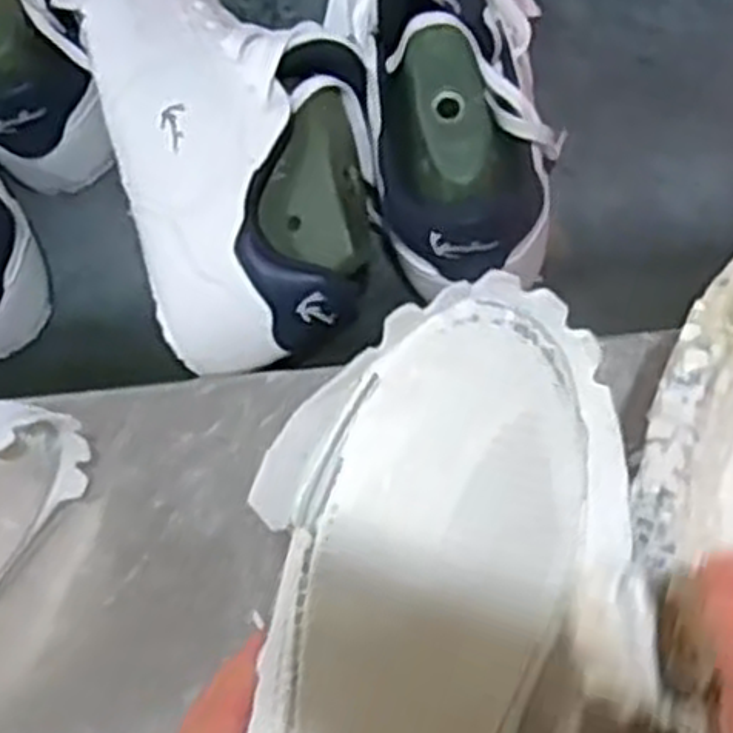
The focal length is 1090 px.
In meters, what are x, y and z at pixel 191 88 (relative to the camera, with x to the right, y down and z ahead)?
(-0.085, -0.135, 0.528)

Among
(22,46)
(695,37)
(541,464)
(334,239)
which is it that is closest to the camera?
(541,464)

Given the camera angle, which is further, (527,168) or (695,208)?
(695,208)

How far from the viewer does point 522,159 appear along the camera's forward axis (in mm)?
504

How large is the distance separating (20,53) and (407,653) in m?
0.375

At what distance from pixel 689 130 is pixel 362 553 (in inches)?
14.16

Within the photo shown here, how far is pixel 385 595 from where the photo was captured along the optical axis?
0.333 m

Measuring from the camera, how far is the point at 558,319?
0.373 m

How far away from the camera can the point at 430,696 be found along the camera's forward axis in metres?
0.337

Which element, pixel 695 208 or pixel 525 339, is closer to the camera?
pixel 525 339

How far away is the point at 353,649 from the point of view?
33.0 centimetres

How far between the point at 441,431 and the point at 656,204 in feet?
0.908

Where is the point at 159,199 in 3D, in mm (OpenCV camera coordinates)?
(-97, -79, 515)

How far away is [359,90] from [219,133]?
2.87 inches

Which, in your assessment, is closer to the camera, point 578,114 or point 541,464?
point 541,464

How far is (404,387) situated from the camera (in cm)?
34.7

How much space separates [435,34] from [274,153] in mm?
93

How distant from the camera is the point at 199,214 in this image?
499 millimetres

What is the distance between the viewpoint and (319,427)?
1.106 ft

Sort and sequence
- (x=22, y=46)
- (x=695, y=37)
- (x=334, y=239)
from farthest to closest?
(x=695, y=37)
(x=22, y=46)
(x=334, y=239)

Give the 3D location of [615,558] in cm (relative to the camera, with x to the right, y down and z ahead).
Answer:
(8.1, 6.2, 35.4)

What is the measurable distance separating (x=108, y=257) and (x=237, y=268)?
12.4cm

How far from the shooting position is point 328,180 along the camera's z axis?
0.503 m
